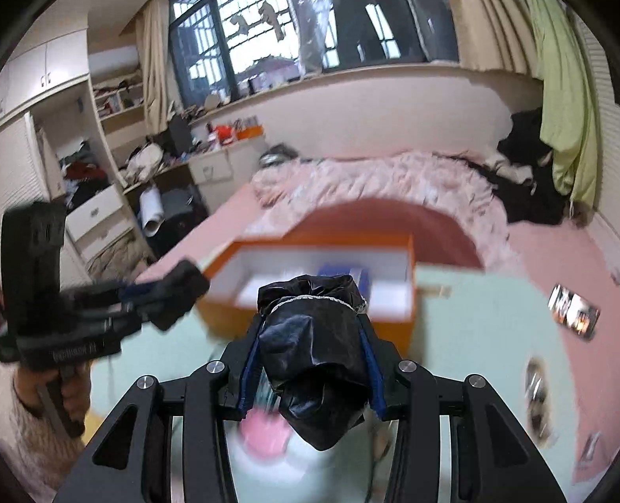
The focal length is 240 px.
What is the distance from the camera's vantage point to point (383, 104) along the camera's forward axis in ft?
3.835

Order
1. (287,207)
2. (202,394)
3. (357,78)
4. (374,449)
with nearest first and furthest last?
(202,394)
(374,449)
(287,207)
(357,78)

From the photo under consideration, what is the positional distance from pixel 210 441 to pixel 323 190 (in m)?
0.820

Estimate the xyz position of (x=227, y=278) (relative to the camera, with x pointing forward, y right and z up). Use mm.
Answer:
(323, -116, -38)

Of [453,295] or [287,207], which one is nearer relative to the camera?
[453,295]

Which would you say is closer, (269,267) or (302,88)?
(269,267)

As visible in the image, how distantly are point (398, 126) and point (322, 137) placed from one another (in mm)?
491

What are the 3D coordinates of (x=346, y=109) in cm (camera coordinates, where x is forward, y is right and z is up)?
(128.4, 22.3, 87.2)

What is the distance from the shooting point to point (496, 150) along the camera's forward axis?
0.944 meters

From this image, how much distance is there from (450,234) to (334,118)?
51.86 inches

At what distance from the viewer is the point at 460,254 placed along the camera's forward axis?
0.298 m

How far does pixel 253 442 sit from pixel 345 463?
88 mm

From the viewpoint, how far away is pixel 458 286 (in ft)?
0.903

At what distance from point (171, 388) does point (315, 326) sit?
61mm

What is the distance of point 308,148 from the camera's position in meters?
1.528

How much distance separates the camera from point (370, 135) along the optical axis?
52.08 inches

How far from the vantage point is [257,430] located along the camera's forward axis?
0.582 feet

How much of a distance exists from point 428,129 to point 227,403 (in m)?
1.467

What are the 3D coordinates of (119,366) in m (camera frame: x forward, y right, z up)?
(0.295, -0.343, -0.204)

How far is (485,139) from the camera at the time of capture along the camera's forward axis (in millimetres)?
950

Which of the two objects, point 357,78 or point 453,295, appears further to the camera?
point 357,78

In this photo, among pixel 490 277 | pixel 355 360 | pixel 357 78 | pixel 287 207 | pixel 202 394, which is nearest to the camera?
pixel 202 394

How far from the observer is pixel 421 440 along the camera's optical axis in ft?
0.144
